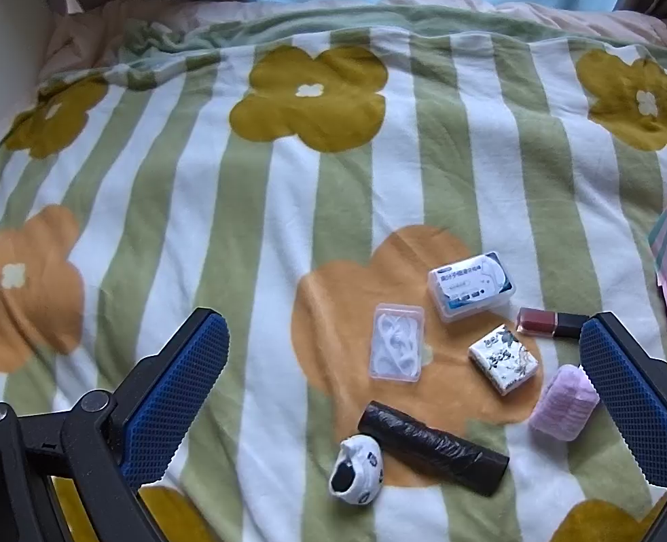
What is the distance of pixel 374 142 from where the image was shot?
55.1 centimetres

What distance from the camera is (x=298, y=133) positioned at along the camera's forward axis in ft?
1.889

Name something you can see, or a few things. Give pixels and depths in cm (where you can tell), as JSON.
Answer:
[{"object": "red lip-gloss tube", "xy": [549, 321], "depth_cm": 41.4}, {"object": "lilac pouch", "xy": [562, 403], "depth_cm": 34.0}, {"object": "flowered blanket", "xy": [338, 201], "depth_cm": 52.4}, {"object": "patterned tissue pack", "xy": [503, 358], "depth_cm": 39.6}, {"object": "blue-labelled clear box", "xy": [473, 286]}, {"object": "black roll", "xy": [432, 447], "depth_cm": 36.6}]

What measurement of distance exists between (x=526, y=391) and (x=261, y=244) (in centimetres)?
35.1

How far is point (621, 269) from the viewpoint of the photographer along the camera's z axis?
1.406 ft

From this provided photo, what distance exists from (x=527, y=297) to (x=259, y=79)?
55.9cm

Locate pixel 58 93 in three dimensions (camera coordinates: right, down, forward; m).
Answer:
(-0.638, -0.347, 0.723)

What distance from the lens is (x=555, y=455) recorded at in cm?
36.0

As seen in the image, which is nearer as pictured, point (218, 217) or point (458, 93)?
point (218, 217)

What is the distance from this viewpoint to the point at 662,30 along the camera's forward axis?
585 millimetres

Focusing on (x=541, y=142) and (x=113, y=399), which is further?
(x=541, y=142)

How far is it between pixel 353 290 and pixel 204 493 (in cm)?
28.6

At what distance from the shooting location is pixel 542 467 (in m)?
0.353

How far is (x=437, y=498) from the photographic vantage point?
1.152ft

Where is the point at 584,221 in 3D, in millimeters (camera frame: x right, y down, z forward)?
(323, -55, 468)

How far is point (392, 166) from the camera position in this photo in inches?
21.13

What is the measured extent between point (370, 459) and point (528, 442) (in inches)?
6.33

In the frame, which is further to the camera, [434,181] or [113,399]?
[434,181]
